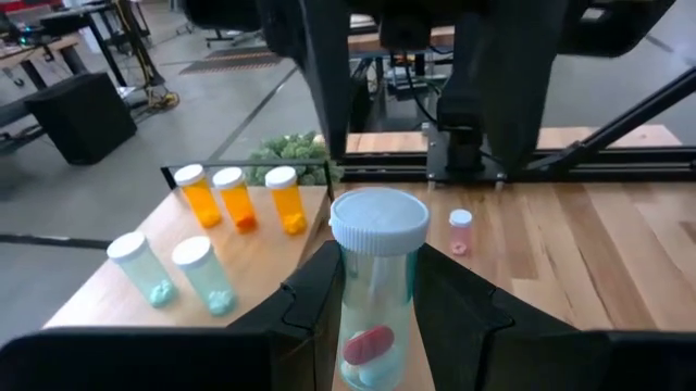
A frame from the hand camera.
In reality, the white-capped translucent green medicine bottle located at (x=128, y=251) is 1.0 inches wide.
The distance separating the white ribbed cap located at (x=381, y=216) and the white-capped translucent green medicine bottle located at (x=128, y=251) is roughly 9.1 inches.
The estimated length of the white-capped translucent green medicine bottle located at (x=128, y=251) is 2.6 inches.
From the image, the width of the white ribbed cap located at (x=381, y=216) is estimated at 1.1 inches.
Along the camera's viewing axis, the white-capped translucent green medicine bottle located at (x=128, y=251) is 9.9 inches out.
In camera coordinates, the white ribbed cap located at (x=381, y=216) has a depth of 3.9 inches.
